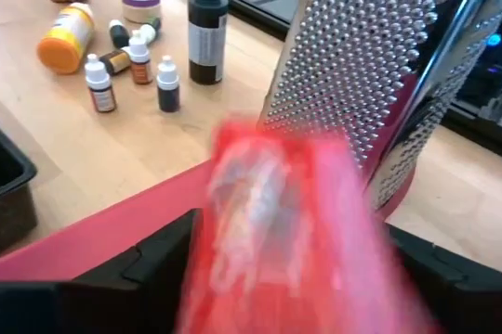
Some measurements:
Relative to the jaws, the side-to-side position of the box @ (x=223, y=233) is 0.6 in to the left.
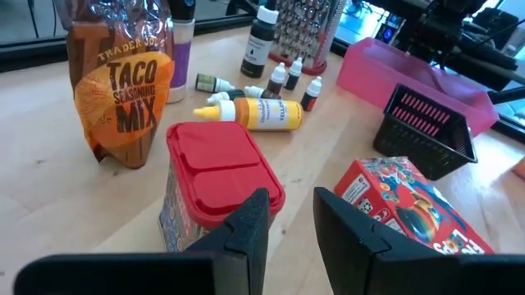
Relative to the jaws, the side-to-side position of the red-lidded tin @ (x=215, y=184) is 1.2 in to the left.
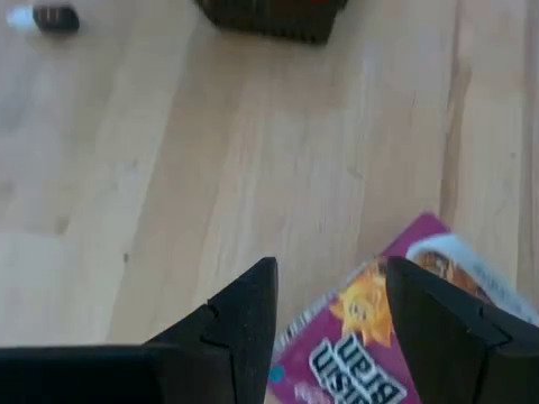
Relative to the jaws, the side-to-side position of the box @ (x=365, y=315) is 0.9 in to the right.
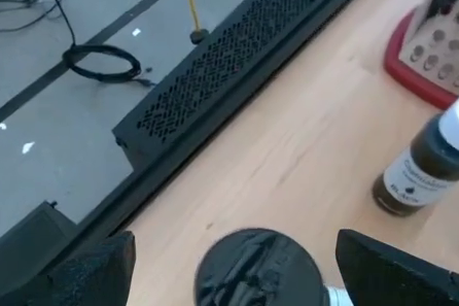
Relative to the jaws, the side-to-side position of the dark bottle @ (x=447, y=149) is 4.5 in to the right.
